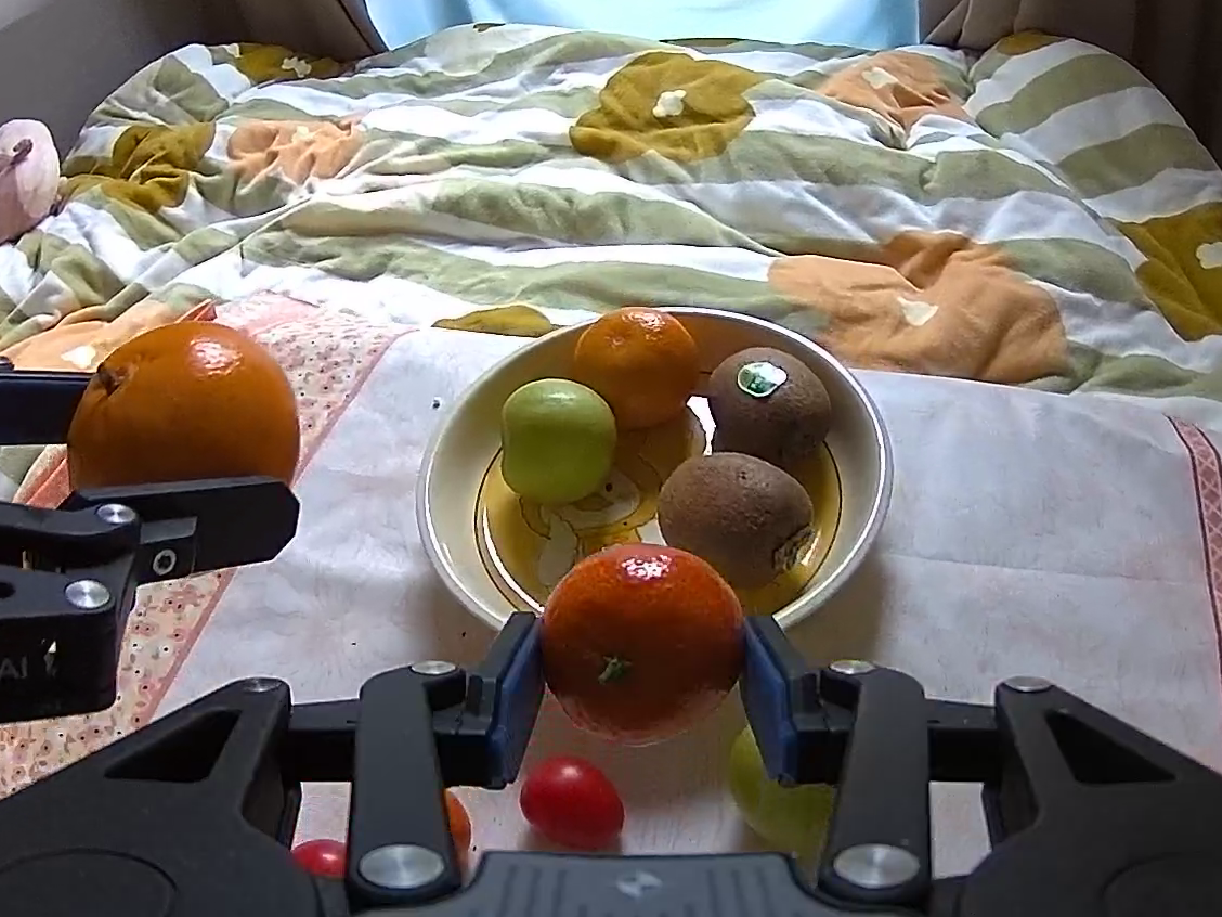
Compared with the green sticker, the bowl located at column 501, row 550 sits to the left in the photo.
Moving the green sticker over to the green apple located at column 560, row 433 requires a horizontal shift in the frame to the left.
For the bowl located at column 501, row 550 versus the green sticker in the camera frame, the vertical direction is down.
